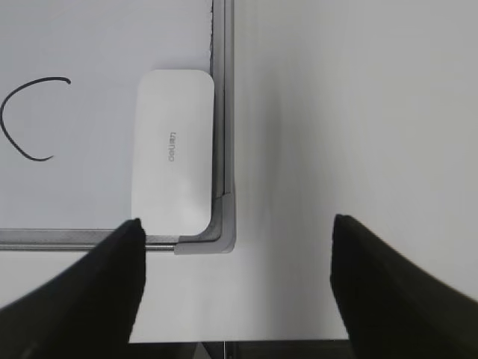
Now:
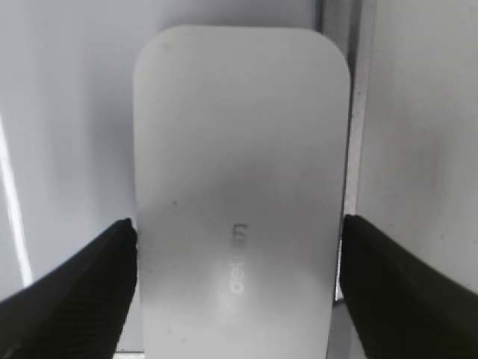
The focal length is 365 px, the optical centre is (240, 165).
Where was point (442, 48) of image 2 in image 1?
[265, 85]
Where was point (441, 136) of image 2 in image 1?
[270, 121]
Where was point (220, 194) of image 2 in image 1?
[166, 123]
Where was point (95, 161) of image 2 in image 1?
[118, 131]
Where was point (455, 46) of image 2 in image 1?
[270, 84]
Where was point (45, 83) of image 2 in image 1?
[102, 99]
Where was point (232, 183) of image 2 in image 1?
[170, 119]
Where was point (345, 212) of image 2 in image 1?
[229, 153]
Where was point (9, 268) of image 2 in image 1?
[69, 184]
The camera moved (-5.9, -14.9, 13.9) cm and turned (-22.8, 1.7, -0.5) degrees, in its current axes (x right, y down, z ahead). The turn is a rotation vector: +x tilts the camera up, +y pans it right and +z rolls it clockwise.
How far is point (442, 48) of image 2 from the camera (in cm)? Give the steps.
In image 1: (265, 85)
Lens distortion: small
Without the rotation = (265, 85) rotated by (22.8, -1.7, 0.5) degrees = (259, -92)
Shift in x = 259 - 442 = -183 px
Pixels from centre = 259 - 240 = 19 px
Depth = (focal length · move right - pixels from centre · move ahead) / shift = (365 · (-5.9) - 19 · 13.9) / (-183) = (-2153.5 - 264.1) / (-183) = -2417.6 / (-183) = 13.2 cm
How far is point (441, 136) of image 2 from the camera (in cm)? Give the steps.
In image 1: (270, 121)
Lens distortion: small
Without the rotation = (270, 121) rotated by (22.8, -1.7, 0.5) degrees = (264, -42)
Shift in y = -42 - 136 = -178 px
Pixels from centre = -42 - 165 = -207 px
Depth = (focal length · move down - pixels from centre · move ahead) / shift = (365 · (-14.9) - (-207) · 13.9) / (-178) = (-5438.5 - (-2877.3)) / (-178) = -2561.2 / (-178) = 14.4 cm
